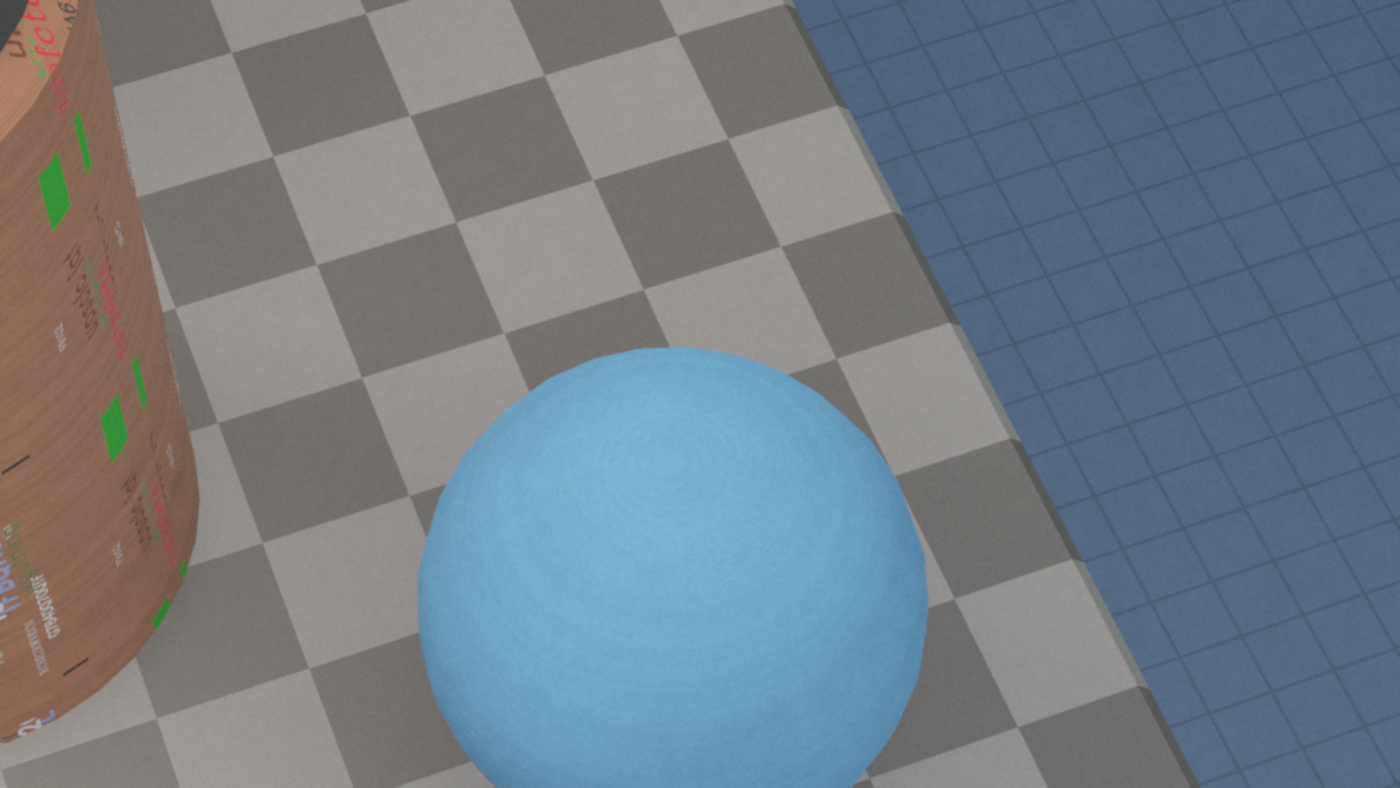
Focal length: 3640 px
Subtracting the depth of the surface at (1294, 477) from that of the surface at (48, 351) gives -86 cm.
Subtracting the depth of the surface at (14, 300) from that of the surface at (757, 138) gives 13 cm.
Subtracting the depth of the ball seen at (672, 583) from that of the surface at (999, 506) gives 8 cm.
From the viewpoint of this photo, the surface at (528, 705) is 45 cm away.
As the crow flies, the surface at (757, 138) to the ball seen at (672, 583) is 13 cm.
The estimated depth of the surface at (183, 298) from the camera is 55 cm.
